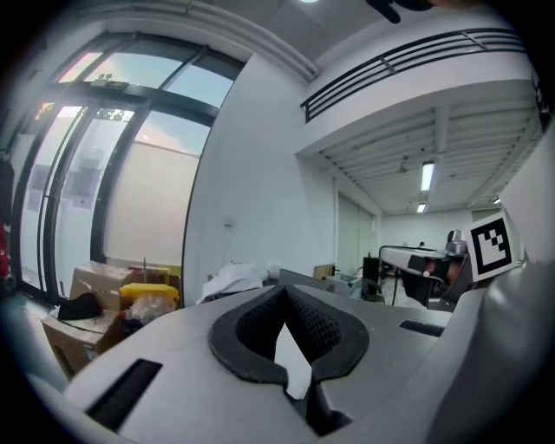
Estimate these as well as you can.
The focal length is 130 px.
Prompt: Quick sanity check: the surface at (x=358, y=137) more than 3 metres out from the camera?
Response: no

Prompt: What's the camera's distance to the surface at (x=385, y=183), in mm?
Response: ~2860 millimetres

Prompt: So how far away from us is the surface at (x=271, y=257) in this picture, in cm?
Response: ~152.7 centimetres

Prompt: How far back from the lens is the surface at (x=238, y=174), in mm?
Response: ~1333 millimetres

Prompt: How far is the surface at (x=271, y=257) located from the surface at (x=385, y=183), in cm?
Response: ~345.0 centimetres

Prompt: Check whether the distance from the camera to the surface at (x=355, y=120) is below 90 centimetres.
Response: no

